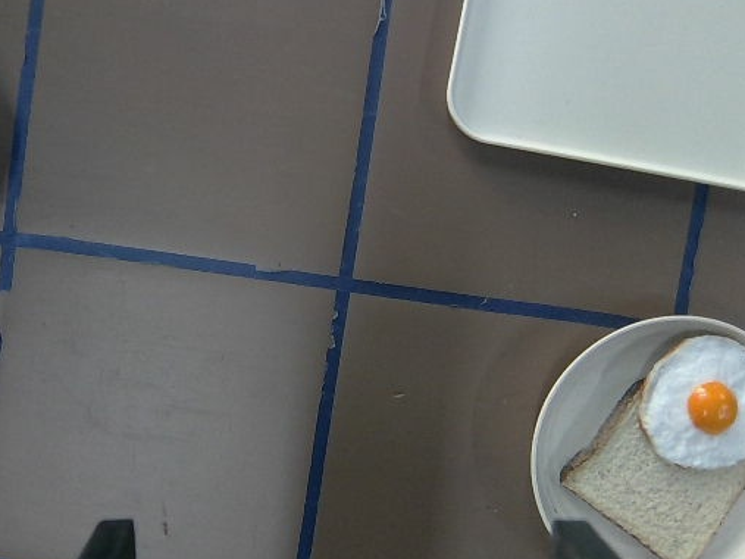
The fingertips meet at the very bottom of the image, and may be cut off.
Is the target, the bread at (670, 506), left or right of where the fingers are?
Right.
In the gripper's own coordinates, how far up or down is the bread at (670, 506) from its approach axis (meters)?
The gripper should go 0.127 meters down.
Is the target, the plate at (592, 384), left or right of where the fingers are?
Right.
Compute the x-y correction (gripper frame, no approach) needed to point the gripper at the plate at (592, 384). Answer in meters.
Go 0.203 meters right and 0.044 meters down.
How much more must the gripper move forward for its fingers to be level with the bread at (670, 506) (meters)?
About 0.305 meters.
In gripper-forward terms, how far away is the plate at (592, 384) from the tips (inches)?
Still 12.6 inches.
